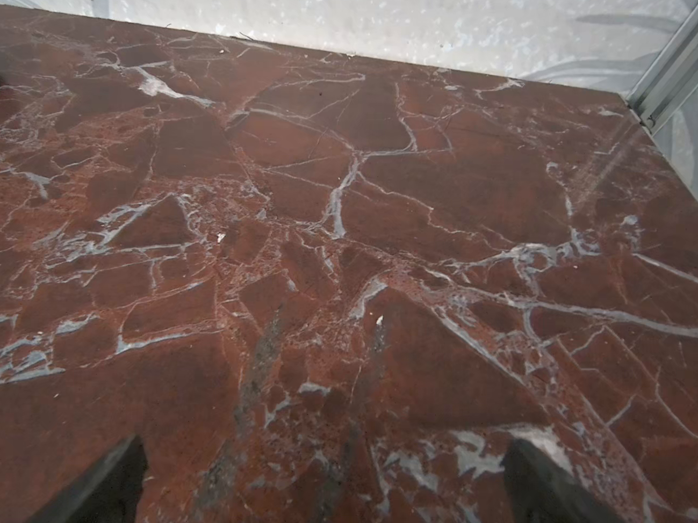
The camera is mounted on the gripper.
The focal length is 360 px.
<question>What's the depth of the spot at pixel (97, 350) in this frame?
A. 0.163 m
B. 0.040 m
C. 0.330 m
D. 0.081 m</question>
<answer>A</answer>
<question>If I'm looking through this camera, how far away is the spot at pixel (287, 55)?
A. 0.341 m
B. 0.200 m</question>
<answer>A</answer>
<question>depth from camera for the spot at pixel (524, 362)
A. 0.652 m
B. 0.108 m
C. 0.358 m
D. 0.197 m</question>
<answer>D</answer>
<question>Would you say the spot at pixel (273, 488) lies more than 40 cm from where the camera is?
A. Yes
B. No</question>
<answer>B</answer>
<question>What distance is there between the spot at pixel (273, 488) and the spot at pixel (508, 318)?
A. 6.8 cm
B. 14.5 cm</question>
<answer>B</answer>
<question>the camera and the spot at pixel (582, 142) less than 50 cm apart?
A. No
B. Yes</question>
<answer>B</answer>
